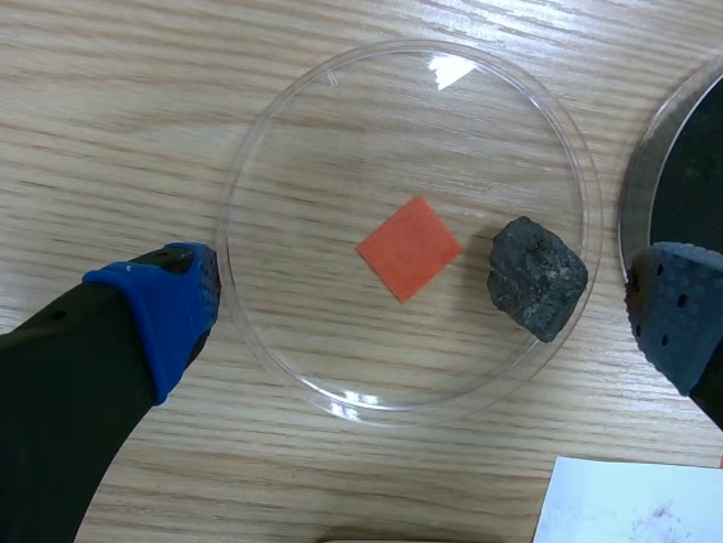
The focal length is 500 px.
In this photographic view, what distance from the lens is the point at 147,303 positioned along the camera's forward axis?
0.09 m

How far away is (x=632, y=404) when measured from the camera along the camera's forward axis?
149 millimetres

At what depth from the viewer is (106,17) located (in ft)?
0.36

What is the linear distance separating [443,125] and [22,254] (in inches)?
4.13

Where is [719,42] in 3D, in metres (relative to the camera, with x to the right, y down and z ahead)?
(0.094, -0.060, 0.126)

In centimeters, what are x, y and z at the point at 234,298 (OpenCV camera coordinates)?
(-3.2, 0.7, 12.8)

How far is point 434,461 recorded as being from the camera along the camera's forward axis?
146mm

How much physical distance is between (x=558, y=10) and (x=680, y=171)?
5.3 centimetres

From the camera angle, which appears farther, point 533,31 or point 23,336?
point 533,31

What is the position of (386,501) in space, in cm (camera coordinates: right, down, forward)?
(0.7, 6.7, 14.7)

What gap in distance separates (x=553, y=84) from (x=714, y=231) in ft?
0.20

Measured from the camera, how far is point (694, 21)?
0.12 metres

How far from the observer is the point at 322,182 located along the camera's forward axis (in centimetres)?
12.3

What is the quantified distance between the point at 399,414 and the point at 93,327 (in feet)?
0.29

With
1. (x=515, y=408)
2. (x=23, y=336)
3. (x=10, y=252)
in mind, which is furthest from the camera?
(x=515, y=408)

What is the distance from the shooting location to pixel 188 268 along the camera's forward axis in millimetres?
97

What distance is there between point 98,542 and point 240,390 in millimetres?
59

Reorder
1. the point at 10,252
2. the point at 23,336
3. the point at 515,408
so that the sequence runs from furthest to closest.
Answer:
1. the point at 515,408
2. the point at 10,252
3. the point at 23,336

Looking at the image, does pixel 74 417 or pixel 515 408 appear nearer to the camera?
pixel 74 417

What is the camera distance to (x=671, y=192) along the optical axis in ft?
0.43

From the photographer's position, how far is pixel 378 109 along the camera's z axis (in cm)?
12.1

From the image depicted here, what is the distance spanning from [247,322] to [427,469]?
0.223ft
